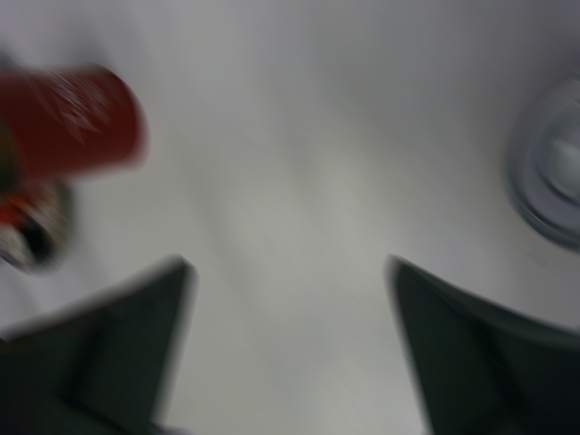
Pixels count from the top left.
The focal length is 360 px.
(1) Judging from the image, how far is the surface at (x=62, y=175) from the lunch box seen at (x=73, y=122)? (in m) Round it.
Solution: 0.04 m.
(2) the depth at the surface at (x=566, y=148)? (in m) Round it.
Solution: 0.17 m.
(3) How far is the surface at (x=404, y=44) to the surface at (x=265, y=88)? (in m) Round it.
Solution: 0.09 m.
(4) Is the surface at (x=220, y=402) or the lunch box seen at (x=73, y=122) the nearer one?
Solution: The lunch box seen at (x=73, y=122).
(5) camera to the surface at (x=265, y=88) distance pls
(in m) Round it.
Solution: 0.23 m.
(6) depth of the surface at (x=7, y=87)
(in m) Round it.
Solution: 0.22 m.
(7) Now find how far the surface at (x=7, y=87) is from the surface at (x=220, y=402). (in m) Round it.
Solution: 0.35 m.
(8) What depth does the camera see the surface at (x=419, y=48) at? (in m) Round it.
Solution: 0.19 m.
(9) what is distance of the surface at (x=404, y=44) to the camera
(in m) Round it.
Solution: 0.19 m.
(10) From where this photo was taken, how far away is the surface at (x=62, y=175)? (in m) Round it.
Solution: 0.26 m.
